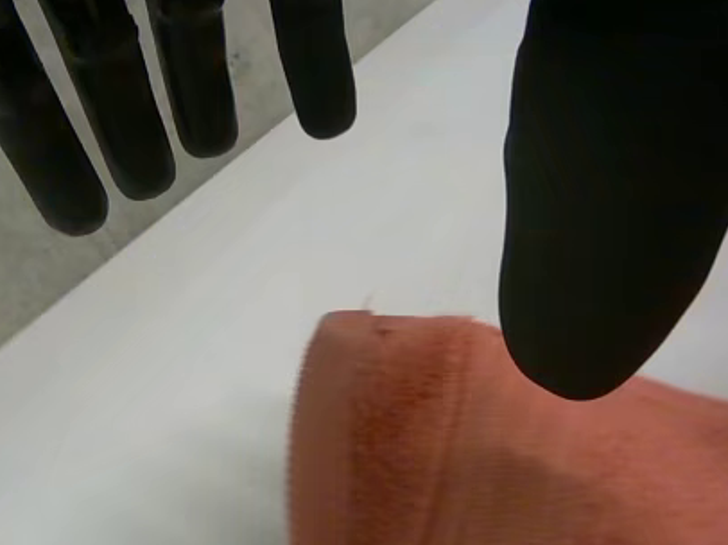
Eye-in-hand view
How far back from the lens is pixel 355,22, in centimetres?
77.8 cm
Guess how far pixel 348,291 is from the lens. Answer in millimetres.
357 mm
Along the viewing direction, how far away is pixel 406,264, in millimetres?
356 mm
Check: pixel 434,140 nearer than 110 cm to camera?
Yep
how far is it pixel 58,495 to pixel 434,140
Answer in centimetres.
31.3 cm
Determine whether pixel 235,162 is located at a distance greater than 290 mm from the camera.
Yep
